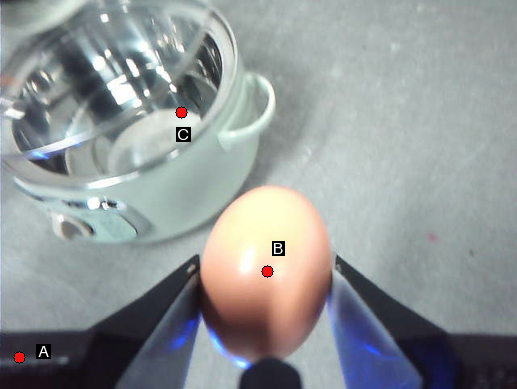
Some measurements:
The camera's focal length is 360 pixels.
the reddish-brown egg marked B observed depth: 0.10 meters
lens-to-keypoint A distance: 0.05 meters
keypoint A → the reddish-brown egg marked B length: 0.06 meters
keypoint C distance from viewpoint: 0.44 meters
